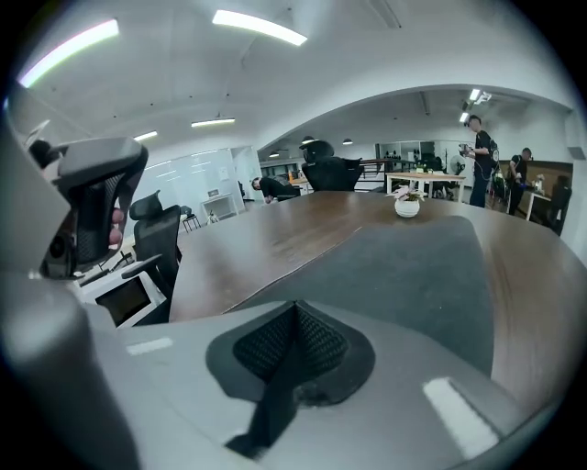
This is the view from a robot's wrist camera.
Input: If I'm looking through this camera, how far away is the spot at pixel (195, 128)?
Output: Maybe 323.2 centimetres.
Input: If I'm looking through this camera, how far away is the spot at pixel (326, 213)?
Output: Maybe 43.6 centimetres.
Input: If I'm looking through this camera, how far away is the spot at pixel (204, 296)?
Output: Maybe 17.3 centimetres.
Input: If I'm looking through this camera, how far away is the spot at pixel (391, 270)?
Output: Maybe 15.9 centimetres.
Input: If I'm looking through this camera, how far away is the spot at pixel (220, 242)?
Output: Maybe 36.3 centimetres.
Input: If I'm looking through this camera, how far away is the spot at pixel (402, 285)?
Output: Maybe 13.2 centimetres.
